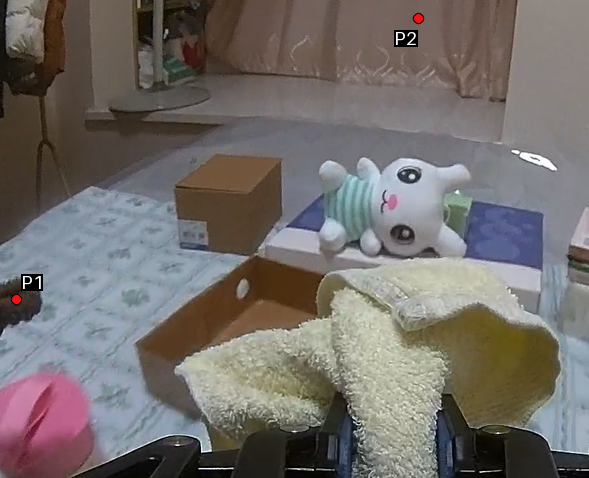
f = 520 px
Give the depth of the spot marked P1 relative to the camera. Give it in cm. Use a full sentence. The z-distance from the camera to the spot marked P1 is 24.5 cm.
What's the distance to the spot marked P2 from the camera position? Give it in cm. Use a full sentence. The distance from the camera to the spot marked P2 is 201.2 cm.
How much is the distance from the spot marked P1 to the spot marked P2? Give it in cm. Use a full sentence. distance from the spot marked P1 to the spot marked P2 is roughly 209.5 cm
